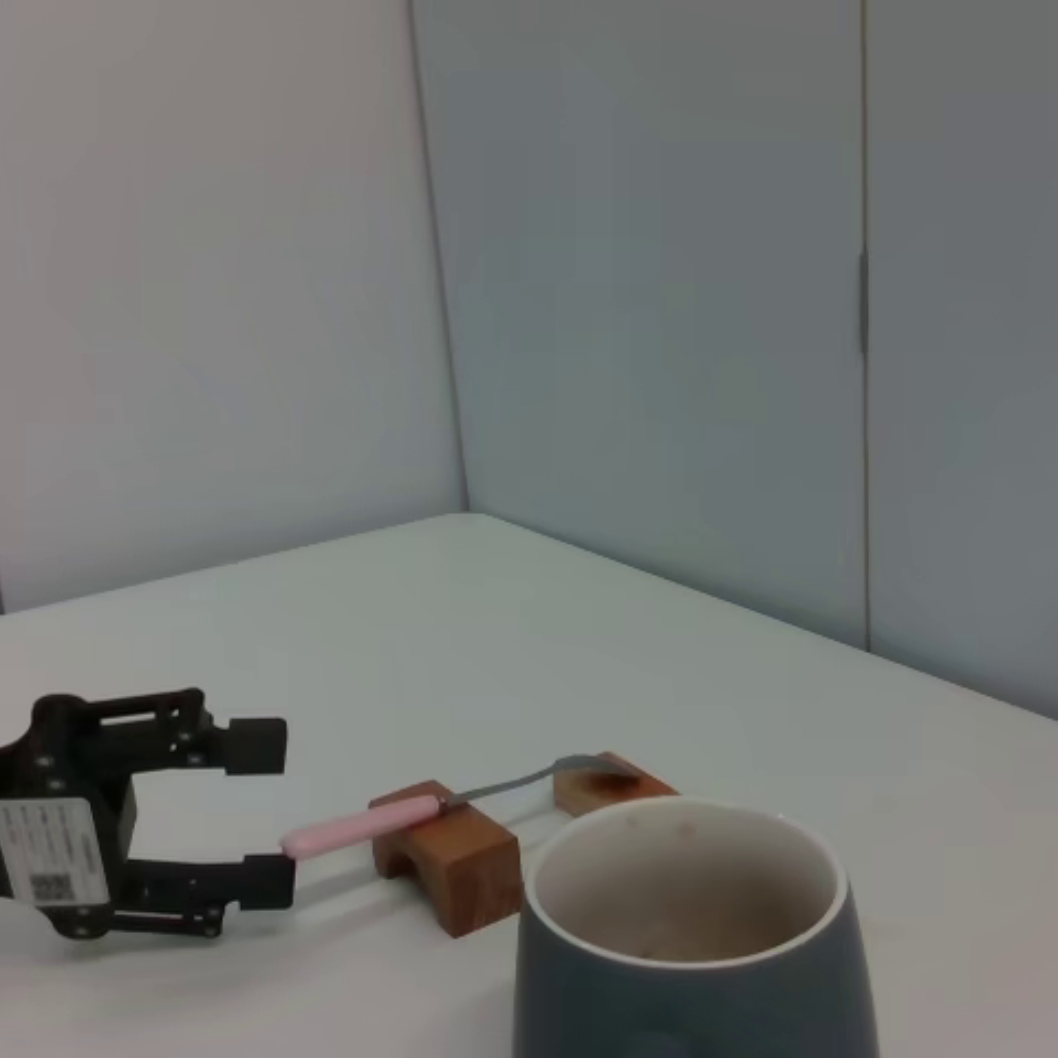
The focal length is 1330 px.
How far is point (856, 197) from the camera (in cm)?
62.3
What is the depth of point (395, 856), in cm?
49.4
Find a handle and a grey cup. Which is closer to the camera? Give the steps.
Handle: pixel (355, 827), depth ~ 46.8 cm
Grey cup: pixel (688, 926), depth ~ 33.7 cm
Depths: 33.7 < 46.8
Answer: grey cup
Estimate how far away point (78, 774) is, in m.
0.422
